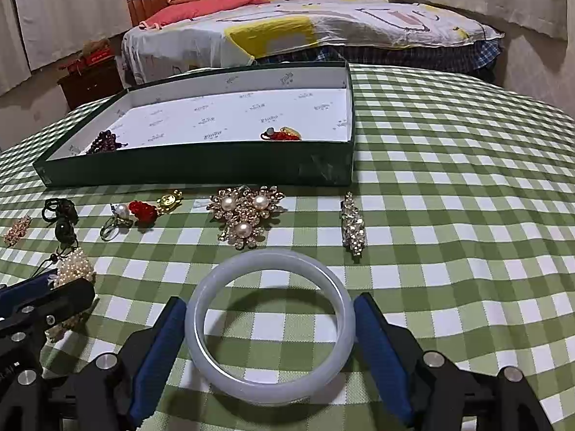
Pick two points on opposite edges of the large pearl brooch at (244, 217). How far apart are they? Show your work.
Actual span ≈ 4.4 cm
Opposite edges: (216, 221), (284, 212)
Span in the image = √((284 − 216)² + (221 − 212)²) = 69 px
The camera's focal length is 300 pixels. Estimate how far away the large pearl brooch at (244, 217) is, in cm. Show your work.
Distance from the camera = focal length × actual span ÷ span in the image = 300 × 4.4 ÷ 69 = 19.1 cm
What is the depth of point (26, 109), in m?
1.750
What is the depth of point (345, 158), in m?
0.180
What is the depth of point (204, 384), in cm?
11.6
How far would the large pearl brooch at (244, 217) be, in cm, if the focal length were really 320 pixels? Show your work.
Distance from the camera = focal length × actual span ÷ span in the image = 320 × 4.4 ÷ 69 = 20.4 cm
